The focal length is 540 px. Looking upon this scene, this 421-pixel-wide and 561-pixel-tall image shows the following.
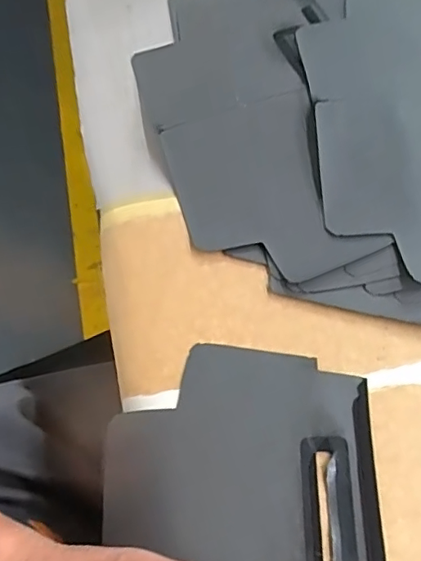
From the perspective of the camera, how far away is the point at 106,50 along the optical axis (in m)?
0.483

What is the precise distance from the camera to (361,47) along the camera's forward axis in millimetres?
452

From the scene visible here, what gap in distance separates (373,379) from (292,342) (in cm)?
5.8

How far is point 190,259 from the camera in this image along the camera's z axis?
38.7 cm

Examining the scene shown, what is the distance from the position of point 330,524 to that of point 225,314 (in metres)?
0.149

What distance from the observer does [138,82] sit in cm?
47.7

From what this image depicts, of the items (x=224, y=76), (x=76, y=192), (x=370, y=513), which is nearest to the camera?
(x=370, y=513)

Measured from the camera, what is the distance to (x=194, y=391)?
340 mm

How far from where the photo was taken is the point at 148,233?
400 millimetres

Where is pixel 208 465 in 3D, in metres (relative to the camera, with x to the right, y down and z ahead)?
(-0.002, 0.113, 0.320)

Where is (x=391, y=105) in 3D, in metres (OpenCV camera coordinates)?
(0.138, -0.131, 0.416)

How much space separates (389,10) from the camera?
48.2cm

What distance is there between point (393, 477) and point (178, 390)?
0.142 meters

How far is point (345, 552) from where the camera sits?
28.5 cm

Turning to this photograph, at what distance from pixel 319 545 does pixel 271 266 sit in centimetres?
18.5

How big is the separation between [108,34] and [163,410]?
325 millimetres

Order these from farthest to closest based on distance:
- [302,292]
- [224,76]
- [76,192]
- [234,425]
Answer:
[76,192] → [224,76] → [302,292] → [234,425]

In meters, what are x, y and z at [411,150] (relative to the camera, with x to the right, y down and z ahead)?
(0.147, -0.095, 0.398)

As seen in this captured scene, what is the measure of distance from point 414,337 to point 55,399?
0.297m

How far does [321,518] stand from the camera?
295mm

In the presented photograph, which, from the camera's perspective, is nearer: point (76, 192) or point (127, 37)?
point (127, 37)

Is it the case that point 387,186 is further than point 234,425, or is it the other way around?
point 387,186
